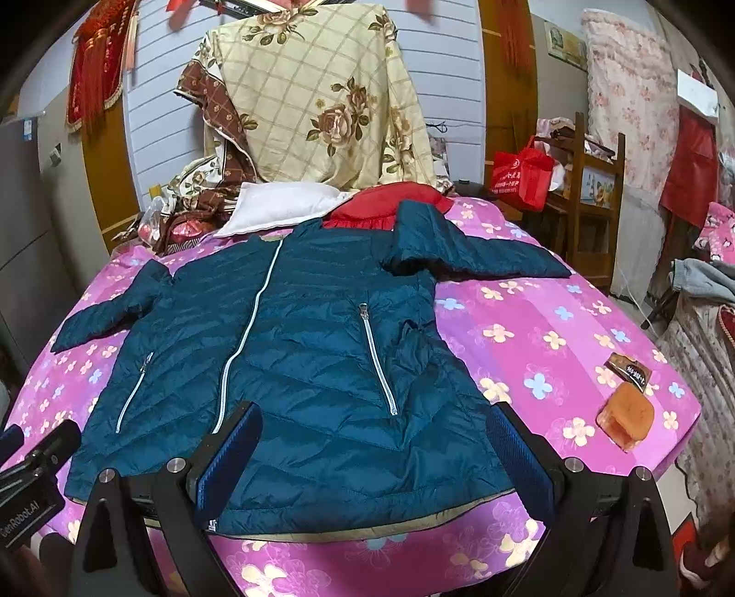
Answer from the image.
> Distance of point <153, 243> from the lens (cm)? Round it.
Estimated at 86 centimeters.
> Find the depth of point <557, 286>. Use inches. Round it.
Maybe 19 inches.
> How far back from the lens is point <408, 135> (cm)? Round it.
About 85 centimeters.
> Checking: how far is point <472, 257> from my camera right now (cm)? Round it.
About 49 centimeters.
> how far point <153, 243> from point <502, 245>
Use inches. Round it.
I'd say 48 inches.
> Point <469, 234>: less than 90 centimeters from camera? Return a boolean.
True
